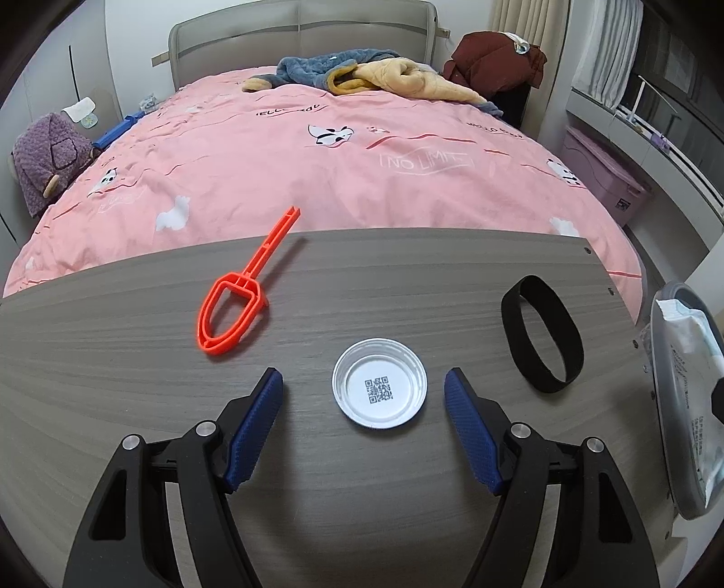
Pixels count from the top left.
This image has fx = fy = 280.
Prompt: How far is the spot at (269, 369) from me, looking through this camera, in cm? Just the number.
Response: 11.5

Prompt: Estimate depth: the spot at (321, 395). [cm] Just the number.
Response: 12.1

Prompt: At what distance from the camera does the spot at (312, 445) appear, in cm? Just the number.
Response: 10.8

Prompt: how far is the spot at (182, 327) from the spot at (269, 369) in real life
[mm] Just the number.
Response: 67

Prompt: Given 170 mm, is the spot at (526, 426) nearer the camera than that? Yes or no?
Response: Yes.

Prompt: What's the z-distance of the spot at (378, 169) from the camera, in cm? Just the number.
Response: 34.5

